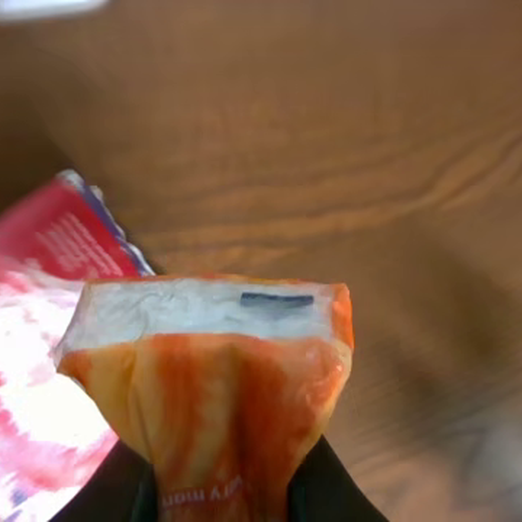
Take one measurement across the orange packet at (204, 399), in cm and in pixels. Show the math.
Physical size: about 3.7 cm
Opposite edges: (93, 399), (335, 399)
Size in pixels = 335 - 93 = 242 px
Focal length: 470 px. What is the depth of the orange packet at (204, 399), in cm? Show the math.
Distance from the camera = focal length * physical size / size in pixels = 470 * 3.7 / 242 = 7.2 cm
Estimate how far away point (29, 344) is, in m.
0.198
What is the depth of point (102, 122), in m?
0.294
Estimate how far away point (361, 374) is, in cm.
33.9
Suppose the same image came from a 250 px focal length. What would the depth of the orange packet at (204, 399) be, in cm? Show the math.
Distance from the camera = focal length * physical size / size in pixels = 250 * 3.7 / 242 = 3.8 cm
